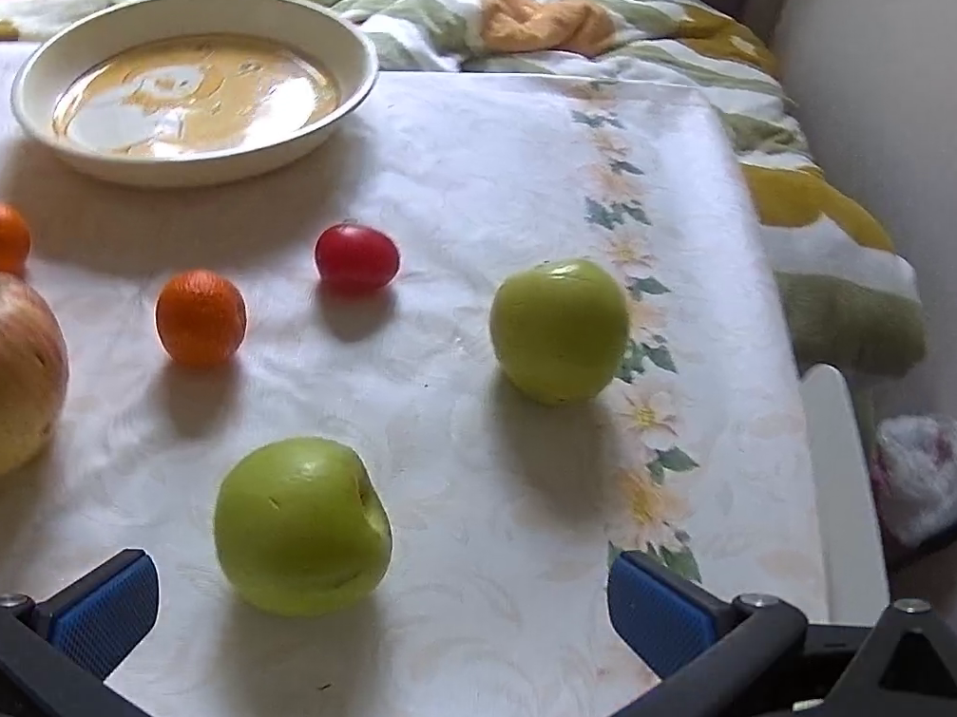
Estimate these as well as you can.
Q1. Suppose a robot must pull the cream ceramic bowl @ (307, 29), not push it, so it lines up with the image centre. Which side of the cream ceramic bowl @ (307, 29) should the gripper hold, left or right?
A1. right

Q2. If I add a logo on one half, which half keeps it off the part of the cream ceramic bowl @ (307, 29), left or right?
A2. right

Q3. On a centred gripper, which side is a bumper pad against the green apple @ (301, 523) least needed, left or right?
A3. right

